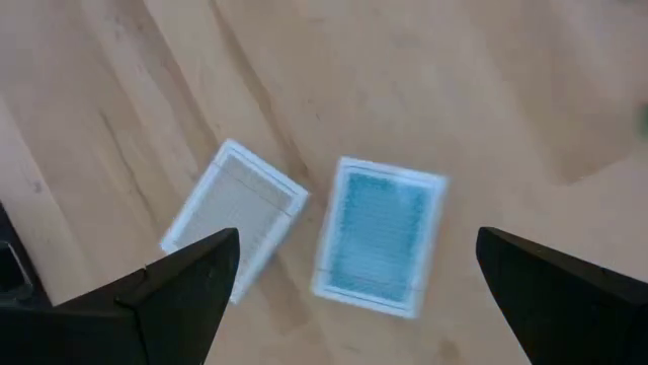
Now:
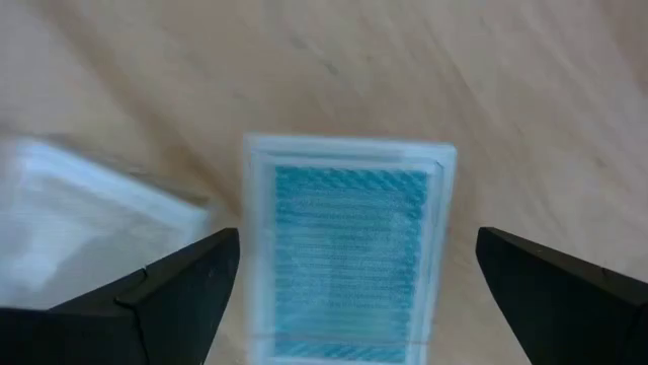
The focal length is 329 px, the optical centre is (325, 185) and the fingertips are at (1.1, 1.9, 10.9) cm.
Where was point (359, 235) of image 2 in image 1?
[388, 217]
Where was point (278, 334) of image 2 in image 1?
[332, 271]
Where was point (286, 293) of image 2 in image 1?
[342, 246]
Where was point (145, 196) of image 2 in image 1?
[279, 177]
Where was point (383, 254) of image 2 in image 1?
[399, 231]
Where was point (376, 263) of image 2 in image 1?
[395, 236]
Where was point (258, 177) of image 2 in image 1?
[340, 179]
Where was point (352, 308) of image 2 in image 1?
[378, 261]
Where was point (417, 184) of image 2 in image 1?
[425, 193]
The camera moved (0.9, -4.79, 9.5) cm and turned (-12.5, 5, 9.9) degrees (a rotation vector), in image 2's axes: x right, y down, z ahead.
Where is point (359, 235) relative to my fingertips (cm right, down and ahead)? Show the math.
In image 1: (388, 217)
Lens distortion: small
Corrected for the turn = (388, 217) rotated by (12.5, -5, -9.9) degrees = (357, 136)
Parallax in y = 136 - 235 = -99 px
Pixels from centre = 136 - 185 = -49 px
Depth = (focal length · move down - pixels from centre · move ahead) / parallax = (329 · (-4.79) - (-49) · 9.5) / (-99) = (-1575.91 - (-465.5)) / (-99) = -1110.41 / (-99) = 11.2 cm
Right of the camera = (x - centre x) · depth / focal length = (359 - 325) · 11.2 / 329 = 1.2 cm
Down from the camera = (y - centre y) · depth / focal length = (235 - 185) · 11.2 / 329 = 1.7 cm
From the fingertips = (right, down, depth) - fingertips = (1.2, 1.7, 11.2) - (1.1, 1.9, 10.9) = (0.1, -0.2, 0.3) cm
Between the fingers? yes
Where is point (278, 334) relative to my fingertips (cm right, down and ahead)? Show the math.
In image 1: (332, 271)
Lens distortion: small
Corrected for the turn = (332, 271) rotated by (12.5, -5, -9.9) degrees = (312, 198)
Parallax in y = 198 - 334 = -136 px
Pixels from centre = 198 - 185 = 13 px
Depth = (focal length · move down - pixels from centre · move ahead) / parallax = (329 · (-4.79) - 13 · 9.5) / (-136) = (-1575.91 - 123.5) / (-136) = -1699.41 / (-136) = 12.5 cm
Right of the camera = (x - centre x) · depth / focal length = (278 - 325) · 12.5 / 329 = -1.8 cm
Down from the camera = (y - centre y) · depth / focal length = (334 - 185) · 12.5 / 329 = 5.7 cm
From the fingertips = (right, down, depth) - fingertips = (-1.8, 5.7, 12.5) - (1.1, 1.9, 10.9) = (-2.9, 3.8, 1.6) cm
Between the fingers? no
